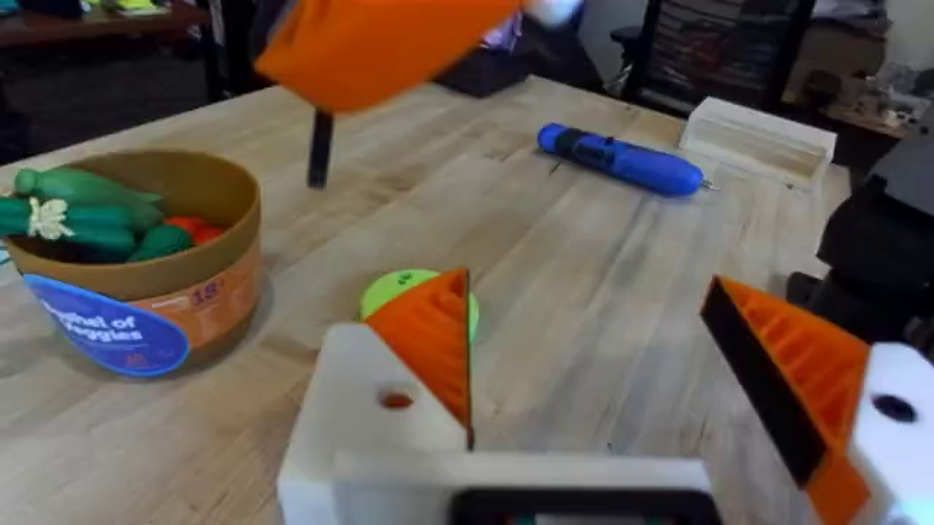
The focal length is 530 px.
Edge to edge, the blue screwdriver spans 46 millimetres.
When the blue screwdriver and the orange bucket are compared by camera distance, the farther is the blue screwdriver.
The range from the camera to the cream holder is 761 millimetres.
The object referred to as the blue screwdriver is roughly 213 millimetres long.
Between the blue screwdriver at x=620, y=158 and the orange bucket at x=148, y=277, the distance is 542 millimetres.
